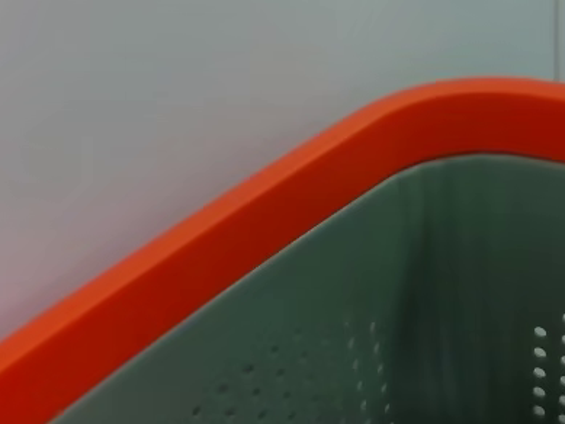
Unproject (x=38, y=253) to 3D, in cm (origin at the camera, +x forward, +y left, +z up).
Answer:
(24.0, 6.4, -1.1)

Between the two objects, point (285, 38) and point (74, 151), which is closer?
point (74, 151)

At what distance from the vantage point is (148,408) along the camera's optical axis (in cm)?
24.2

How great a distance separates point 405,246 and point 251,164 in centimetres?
5.9

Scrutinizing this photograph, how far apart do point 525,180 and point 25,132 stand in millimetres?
150

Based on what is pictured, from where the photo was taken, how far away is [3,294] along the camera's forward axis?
237 millimetres

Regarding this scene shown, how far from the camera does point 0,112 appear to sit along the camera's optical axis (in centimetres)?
22.1

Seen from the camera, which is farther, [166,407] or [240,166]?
[240,166]

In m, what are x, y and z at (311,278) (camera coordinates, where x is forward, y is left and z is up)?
(0.271, -0.009, -0.020)

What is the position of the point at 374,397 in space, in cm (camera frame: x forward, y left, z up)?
(31.8, -3.3, -6.7)

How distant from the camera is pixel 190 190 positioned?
270mm

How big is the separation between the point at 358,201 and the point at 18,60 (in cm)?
10.8

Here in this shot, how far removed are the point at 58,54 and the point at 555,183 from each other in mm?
152

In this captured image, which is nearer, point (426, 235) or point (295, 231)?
point (295, 231)

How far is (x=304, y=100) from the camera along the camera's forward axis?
0.961 feet

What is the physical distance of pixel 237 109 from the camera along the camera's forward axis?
0.897 feet

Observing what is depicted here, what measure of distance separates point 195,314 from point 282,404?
0.057m

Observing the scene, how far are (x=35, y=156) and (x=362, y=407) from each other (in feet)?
0.492

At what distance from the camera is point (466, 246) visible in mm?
299

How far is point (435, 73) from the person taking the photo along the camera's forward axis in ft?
1.111

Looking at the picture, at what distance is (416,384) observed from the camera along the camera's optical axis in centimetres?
33.1
